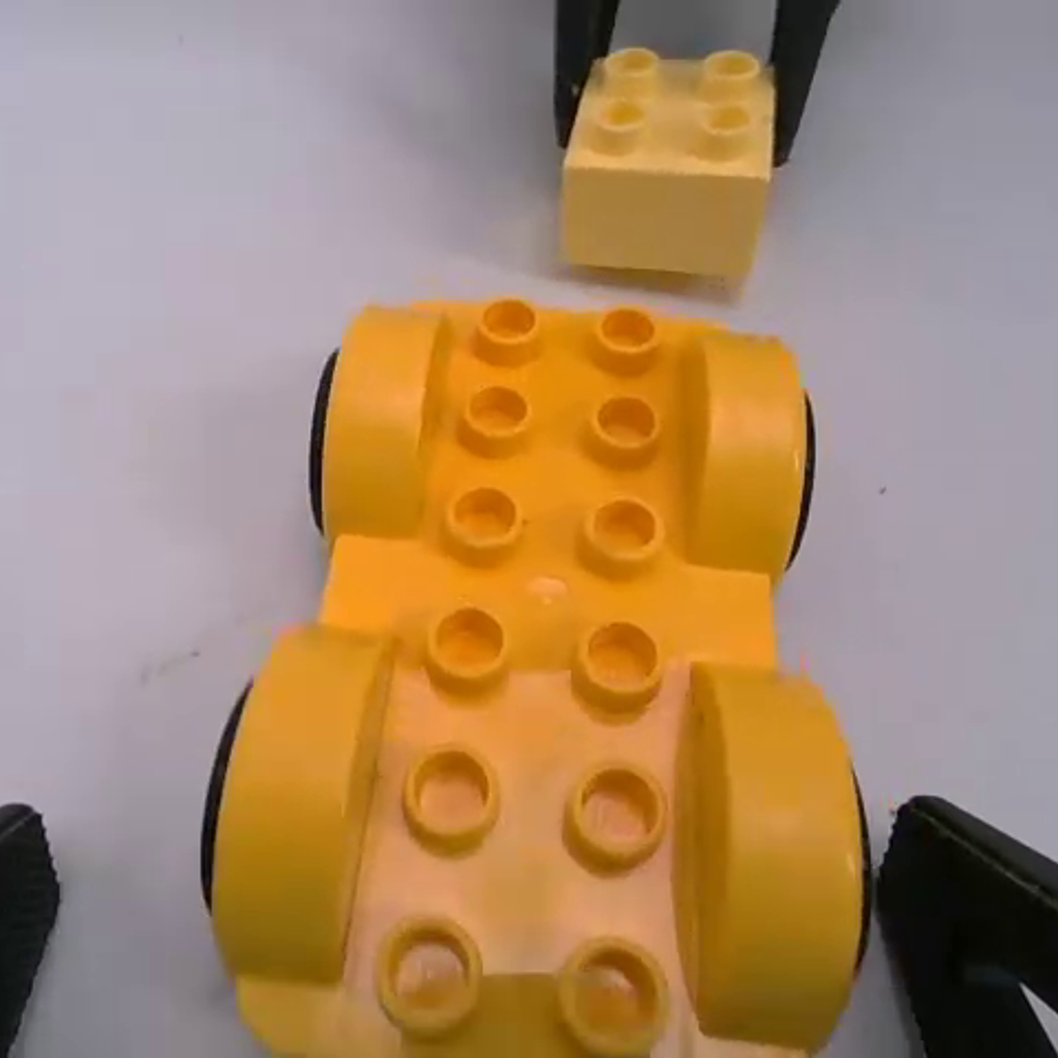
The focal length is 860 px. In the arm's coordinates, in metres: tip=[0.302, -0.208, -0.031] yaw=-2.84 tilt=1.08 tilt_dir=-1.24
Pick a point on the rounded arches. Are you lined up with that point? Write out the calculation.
Rounded arches: at (774, 849)
Going straight down, the gripper lands at: (470, 849)
Error right in the picture: about 0.027 m
Error up in the picture: about -0.006 m
Picture right, in the arm's axes = (cos(yaw), sin(yaw)) = (cos(-2.84), sin(-2.84)) = (-0.955, -0.297)
Picture up, in the arm's axes = (-sin(yaw), cos(yaw)) = (0.297, -0.955)
Move = error right * picture right + error up * picture up = 0.027 * (-0.955, -0.297) + (-0.006) * (0.297, -0.955) = (-0.028, -0.002) m
Target = tip + move = (0.302, -0.208) + (-0.028, -0.002) = (0.274, -0.210) m
Distance to move = sqrt((-0.028)^2 + (-0.002)^2) = 0.028 m
Lined up (within 0.02 m)? 0.028 >= 0.02, so no
